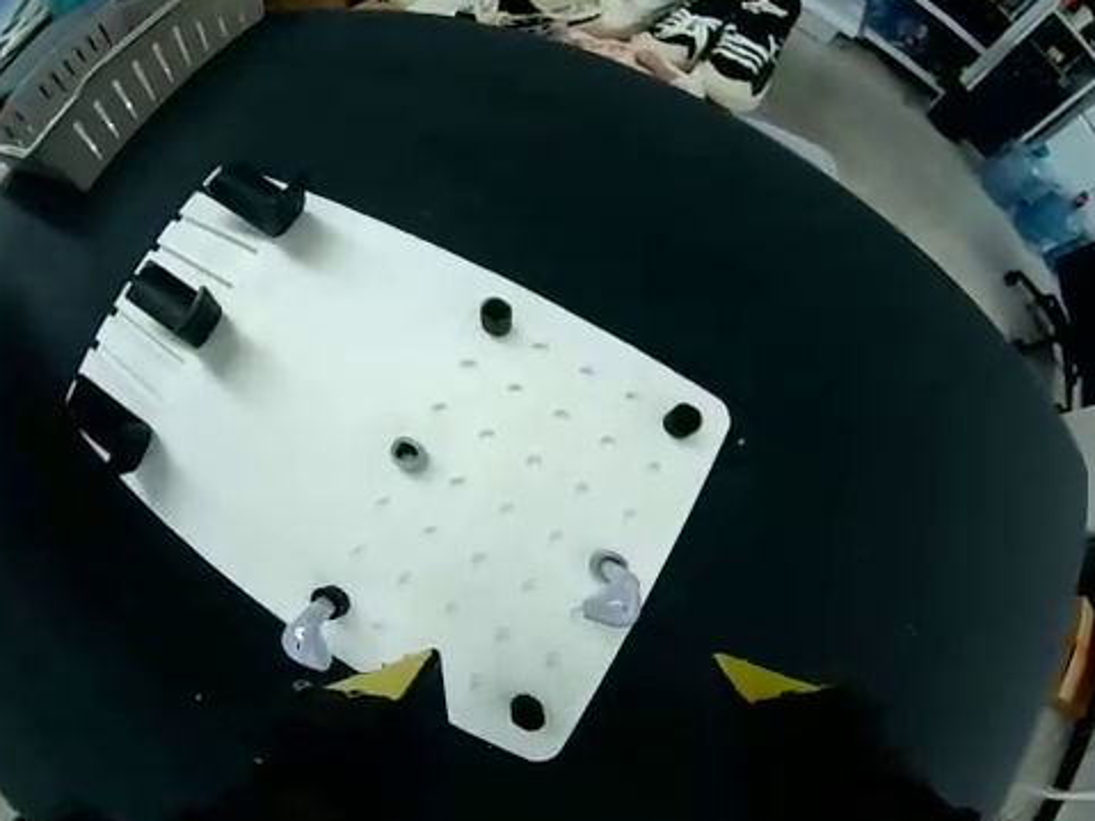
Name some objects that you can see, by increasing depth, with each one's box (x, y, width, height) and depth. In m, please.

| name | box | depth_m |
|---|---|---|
| small black knob | [203, 165, 103, 73] | 0.147 |
| small black knob | [510, 695, 36, 37] | 0.153 |
| white plastic board | [80, 194, 649, 565] | 0.168 |
| small black knob | [480, 297, 32, 39] | 0.171 |
| small black knob | [663, 402, 39, 37] | 0.174 |

